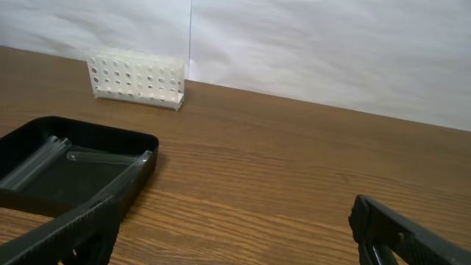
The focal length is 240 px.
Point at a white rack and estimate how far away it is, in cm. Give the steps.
Position in the image: (135, 76)
Edges: (89, 70), (183, 84)
Span in pixels = √((183 - 89)² + (84 - 70)²) = 95 px
Real span ≈ 19.2 cm
Distance from the camera = focal length × real span / span in pixels = 240 × 19.2 / 95 = 48.5 cm
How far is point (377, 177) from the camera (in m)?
0.414
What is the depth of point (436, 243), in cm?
6.6
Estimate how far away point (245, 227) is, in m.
0.298
